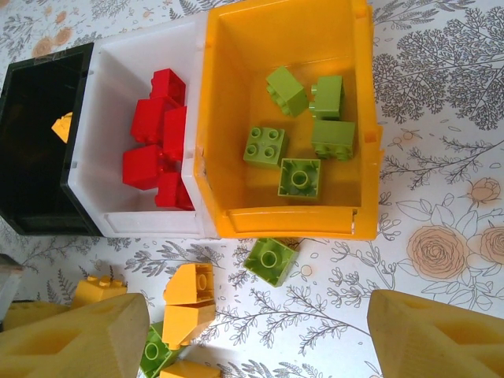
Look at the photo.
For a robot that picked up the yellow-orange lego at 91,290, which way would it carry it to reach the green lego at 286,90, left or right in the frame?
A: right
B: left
A
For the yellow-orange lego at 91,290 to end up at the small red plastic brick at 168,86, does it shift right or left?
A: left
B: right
B
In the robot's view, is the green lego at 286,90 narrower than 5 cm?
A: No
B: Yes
B
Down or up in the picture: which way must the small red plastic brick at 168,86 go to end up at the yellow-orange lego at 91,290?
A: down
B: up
A
